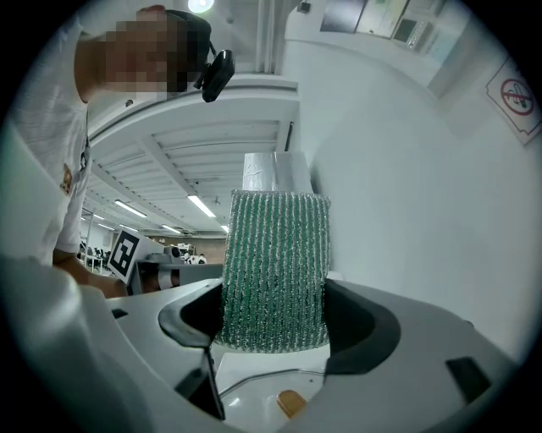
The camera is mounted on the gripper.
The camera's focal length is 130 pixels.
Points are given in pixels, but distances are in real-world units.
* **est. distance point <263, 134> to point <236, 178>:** 1.1m
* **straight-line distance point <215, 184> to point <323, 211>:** 2.8m
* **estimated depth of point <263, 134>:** 1.6m
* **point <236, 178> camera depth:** 2.4m
